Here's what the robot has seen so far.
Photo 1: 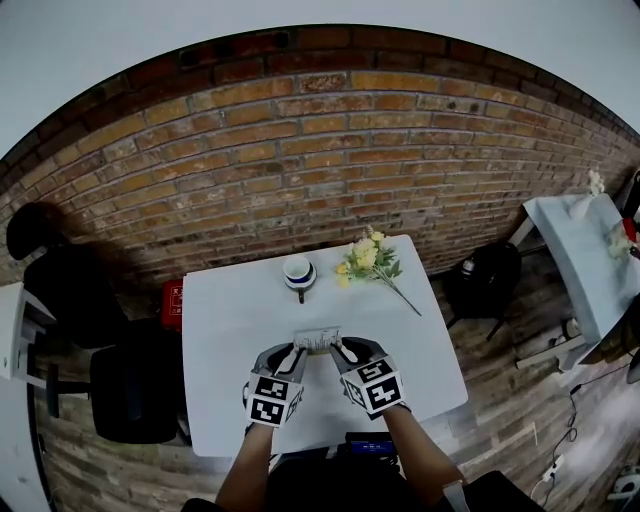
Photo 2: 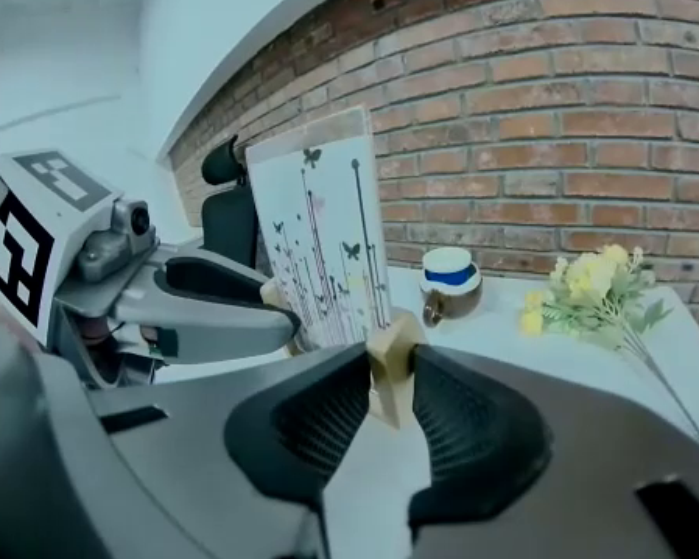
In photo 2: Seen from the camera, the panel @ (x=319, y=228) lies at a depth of 10.6cm.
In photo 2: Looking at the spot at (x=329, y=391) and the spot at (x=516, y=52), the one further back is the spot at (x=516, y=52).
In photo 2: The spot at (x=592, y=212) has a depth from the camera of 28.9cm.
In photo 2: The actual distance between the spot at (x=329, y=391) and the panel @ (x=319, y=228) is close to 6.7cm.
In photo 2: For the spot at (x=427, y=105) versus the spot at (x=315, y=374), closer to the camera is the spot at (x=315, y=374).
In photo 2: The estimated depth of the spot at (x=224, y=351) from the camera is 11.8cm.
